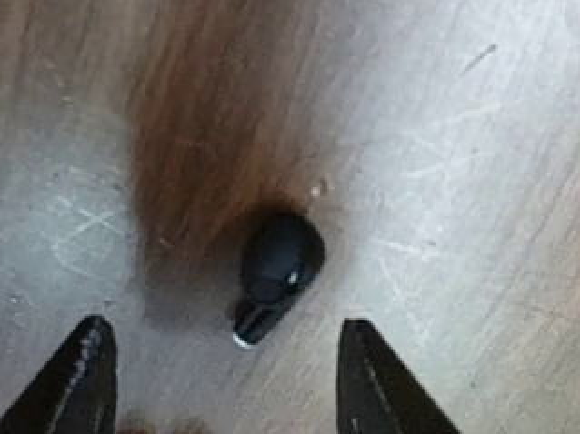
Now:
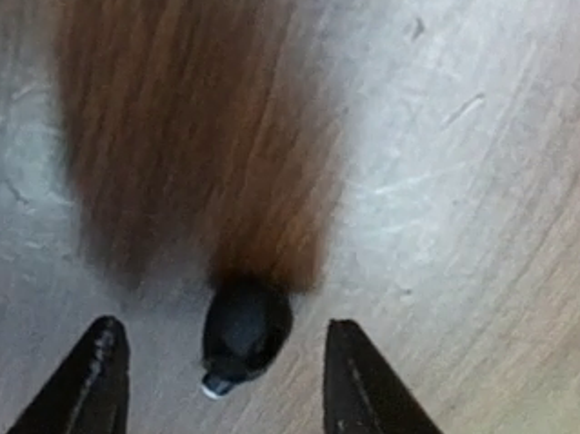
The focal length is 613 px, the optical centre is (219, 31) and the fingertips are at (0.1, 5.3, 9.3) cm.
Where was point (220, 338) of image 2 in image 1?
[257, 274]
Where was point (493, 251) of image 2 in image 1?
[510, 205]
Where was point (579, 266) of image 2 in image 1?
out of view
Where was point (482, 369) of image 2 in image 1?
[502, 341]
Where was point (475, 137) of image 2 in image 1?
[491, 85]
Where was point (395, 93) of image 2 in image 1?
[420, 38]
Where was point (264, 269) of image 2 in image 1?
[301, 205]
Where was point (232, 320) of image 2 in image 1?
[269, 252]
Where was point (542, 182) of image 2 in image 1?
[553, 138]
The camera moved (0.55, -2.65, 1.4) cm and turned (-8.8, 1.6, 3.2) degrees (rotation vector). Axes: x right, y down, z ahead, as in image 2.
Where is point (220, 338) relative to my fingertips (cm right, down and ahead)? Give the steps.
Match in image 1: (257, 274)
Lens distortion: too large to triangulate
Depth by eye: about 9.6 cm
Right of the camera: about 0.0 cm
Down from the camera: about 5.3 cm
Offset = (right, down, depth) - fingertips = (0.0, 5.3, 9.6) - (0.1, 5.3, 9.3) = (-0.1, 0.0, 0.3) cm
Between the fingers? yes
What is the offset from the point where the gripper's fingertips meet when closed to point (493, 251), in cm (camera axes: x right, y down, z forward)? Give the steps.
Match in image 1: (510, 205)
Lens distortion: noticeable, but triangulation still works here
Corrected for the turn = (510, 205) rotated by (8.8, -1.6, -3.2) degrees = (488, 90)
Shift in y = 90 - 251 = -161 px
Pixels from centre = 90 - 31 = 59 px
Depth = (focal length * move down - pixels from centre * move ahead) / shift = (613 * (-2.65) - 59 * 1.4) / (-161) = (-1624.45 - 82.6) / (-161) = -1707.05 / (-161) = 10.6 cm
Right of the camera: about 5.3 cm
Down from the camera: about 4.3 cm
Offset = (right, down, depth) - fingertips = (5.3, 4.3, 10.6) - (0.1, 5.3, 9.3) = (5.2, -1.0, 1.3) cm
Between the fingers? no
